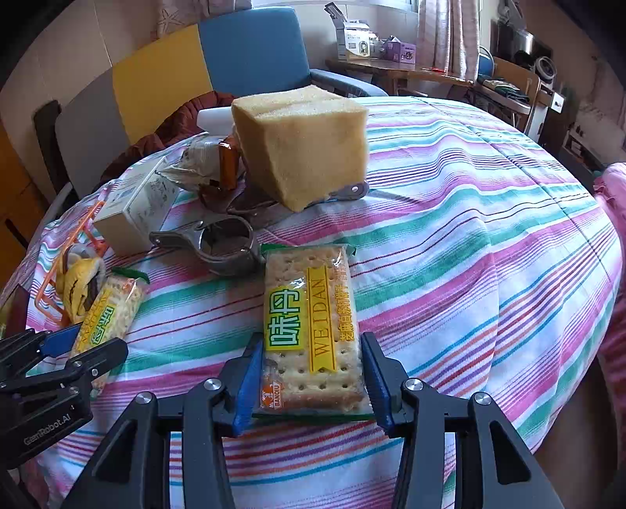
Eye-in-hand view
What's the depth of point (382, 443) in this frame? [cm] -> ~9.1 cm
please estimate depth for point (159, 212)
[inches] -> ~7.8 in
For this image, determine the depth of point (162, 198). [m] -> ~0.202 m
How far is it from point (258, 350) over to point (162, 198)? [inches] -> ~7.7 in
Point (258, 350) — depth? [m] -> ~0.103 m
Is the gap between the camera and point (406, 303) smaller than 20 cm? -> Yes
